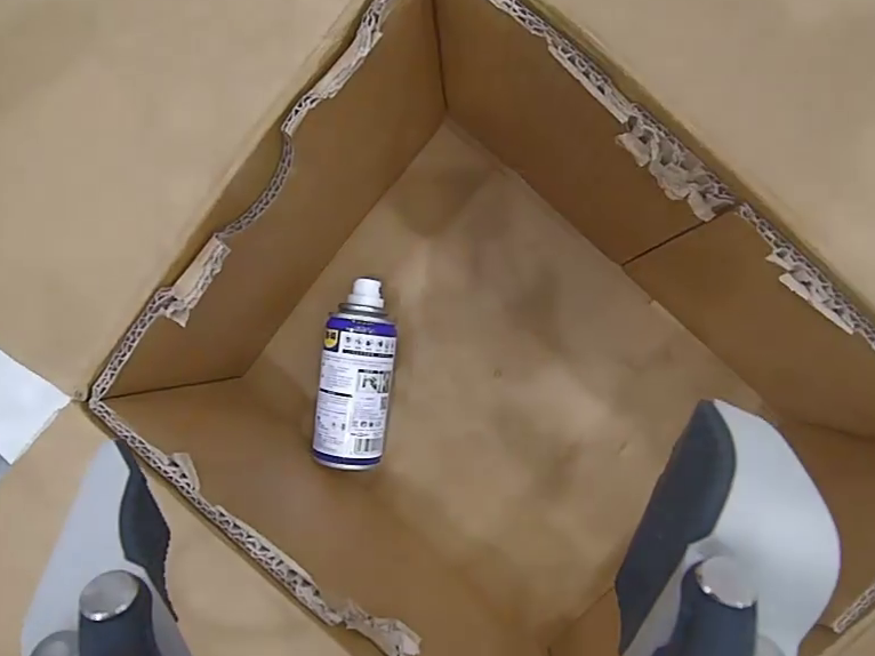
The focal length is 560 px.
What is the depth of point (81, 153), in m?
0.21
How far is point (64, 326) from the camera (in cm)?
22.7
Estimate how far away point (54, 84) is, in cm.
20.1
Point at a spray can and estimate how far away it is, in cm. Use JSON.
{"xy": [351, 376], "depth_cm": 32.8}
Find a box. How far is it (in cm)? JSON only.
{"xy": [356, 191], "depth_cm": 31.8}
